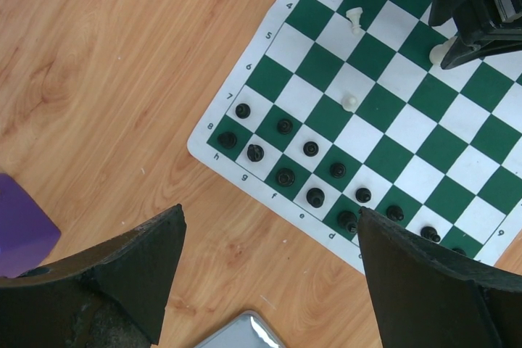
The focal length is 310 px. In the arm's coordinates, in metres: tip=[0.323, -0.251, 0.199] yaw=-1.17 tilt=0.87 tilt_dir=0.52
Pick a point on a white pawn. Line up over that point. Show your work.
White pawn: at (352, 14)
Going straight down, the gripper lands at: (294, 189)
Offset right in the picture ≈ 0.055 m
Offset up in the picture ≈ 0.173 m
Picture right, in the arm's axes = (cos(yaw), sin(yaw)) = (cos(-1.17), sin(-1.17)) = (0.390, -0.921)
Picture up, in the arm's axes = (-sin(yaw), cos(yaw)) = (0.921, 0.390)
Move = offset right * picture right + offset up * picture up = 0.055 * (0.390, -0.921) + 0.173 * (0.921, 0.390) = (0.181, 0.017) m
New position = tip + move = (0.323, -0.251) + (0.181, 0.017) = (0.504, -0.234) m
Distance to move = sqrt(0.181^2 + 0.017^2) = 0.182 m
Lined up before the move (within 0.02 m)? 0.182 >= 0.02, so no
